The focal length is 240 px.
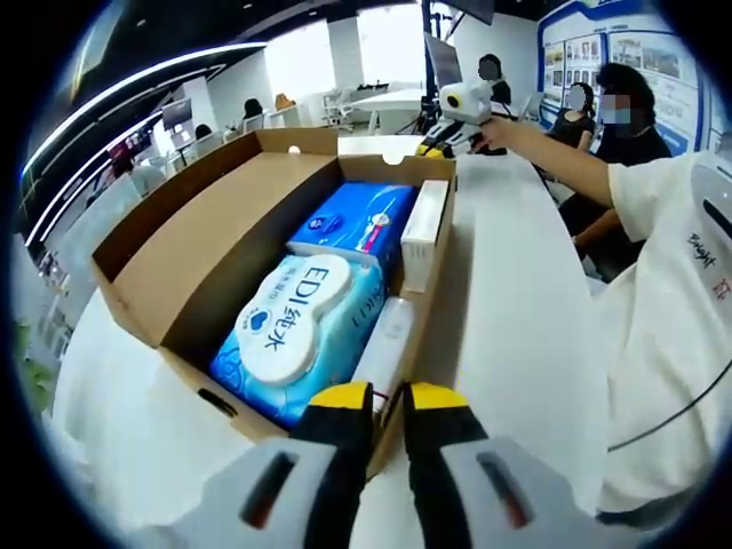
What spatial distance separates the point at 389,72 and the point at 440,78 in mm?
4076

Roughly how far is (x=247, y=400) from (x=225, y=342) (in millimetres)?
53

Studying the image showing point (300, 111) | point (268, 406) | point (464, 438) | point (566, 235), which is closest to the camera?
point (464, 438)

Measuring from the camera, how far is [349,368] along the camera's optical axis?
0.516 feet

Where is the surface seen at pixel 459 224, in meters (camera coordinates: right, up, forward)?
(0.105, 0.074, 0.312)

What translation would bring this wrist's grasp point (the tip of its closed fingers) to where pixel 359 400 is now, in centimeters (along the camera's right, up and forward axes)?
(-0.7, -0.1, -3.4)

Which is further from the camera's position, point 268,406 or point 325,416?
point 268,406

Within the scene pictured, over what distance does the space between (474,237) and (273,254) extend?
239 millimetres

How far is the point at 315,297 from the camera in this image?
161 millimetres

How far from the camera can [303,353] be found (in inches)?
5.20

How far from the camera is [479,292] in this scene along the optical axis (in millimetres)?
233

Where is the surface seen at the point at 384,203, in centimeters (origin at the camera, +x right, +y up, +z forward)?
(0.2, 8.1, 24.7)

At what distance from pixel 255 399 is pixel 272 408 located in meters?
0.01

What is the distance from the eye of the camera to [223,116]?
3.55 meters

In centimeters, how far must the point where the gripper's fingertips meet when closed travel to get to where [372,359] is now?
3.7

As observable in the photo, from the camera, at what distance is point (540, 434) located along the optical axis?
0.13m

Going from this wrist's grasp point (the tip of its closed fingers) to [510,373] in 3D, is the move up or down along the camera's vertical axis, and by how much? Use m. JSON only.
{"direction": "down", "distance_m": 0.030}

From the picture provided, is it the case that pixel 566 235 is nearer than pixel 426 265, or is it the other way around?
pixel 426 265

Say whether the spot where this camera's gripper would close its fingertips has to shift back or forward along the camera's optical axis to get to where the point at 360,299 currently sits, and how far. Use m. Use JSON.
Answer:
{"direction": "forward", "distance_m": 0.050}

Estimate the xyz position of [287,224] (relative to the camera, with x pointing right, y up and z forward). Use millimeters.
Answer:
(-97, 55, 227)

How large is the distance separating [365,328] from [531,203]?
0.36 m

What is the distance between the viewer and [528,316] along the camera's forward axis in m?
0.21

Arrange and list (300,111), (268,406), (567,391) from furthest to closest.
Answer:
1. (300,111)
2. (567,391)
3. (268,406)

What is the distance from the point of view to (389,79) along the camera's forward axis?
328.1 centimetres

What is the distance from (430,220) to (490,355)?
5.11 inches

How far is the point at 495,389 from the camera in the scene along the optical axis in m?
0.17

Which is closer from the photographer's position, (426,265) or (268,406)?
(268,406)
